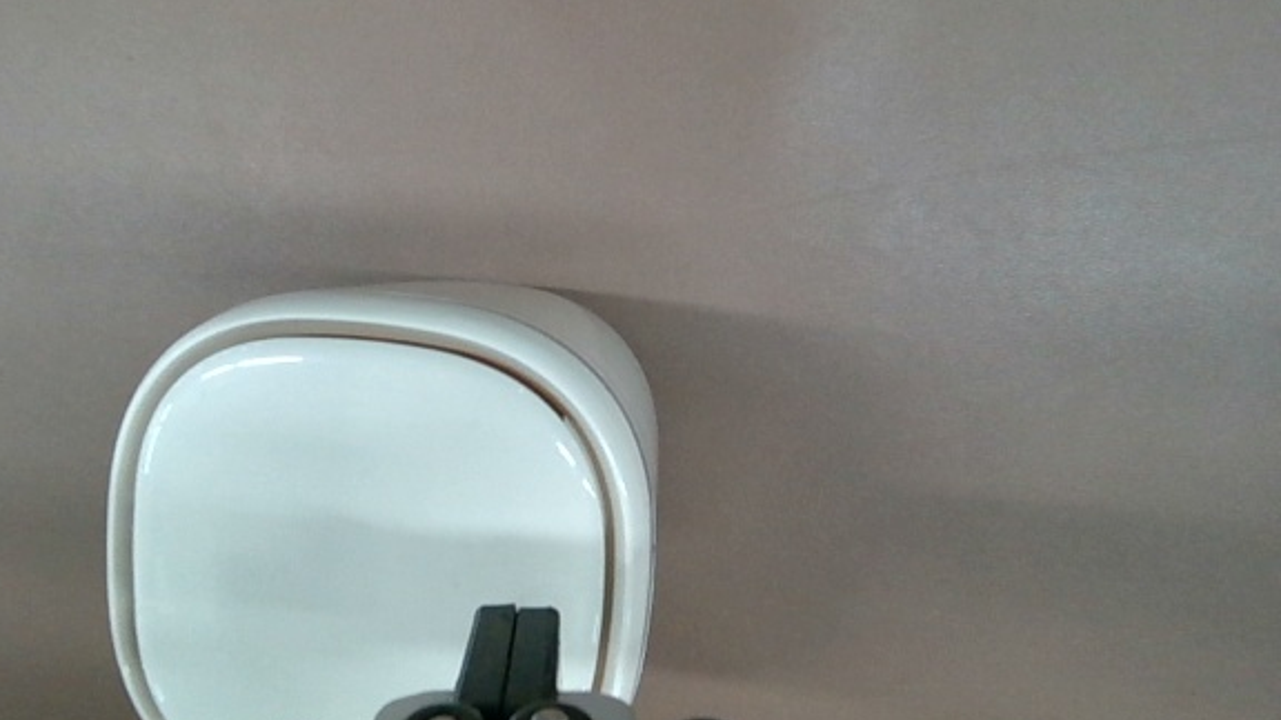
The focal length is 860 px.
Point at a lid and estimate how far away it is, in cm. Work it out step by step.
Position in the image: (339, 483)
Opposite edges: (113, 536), (647, 499)
Apparent size = sqrt((647 - 113)**2 + (536 - 499)**2) = 535 px
Physical size ~ 12.7 cm
Depth = focal length * physical size / apparent size = 860 * 12.7 / 535 = 20.4 cm
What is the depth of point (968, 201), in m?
0.295
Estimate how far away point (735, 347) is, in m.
0.313
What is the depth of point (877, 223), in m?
0.300
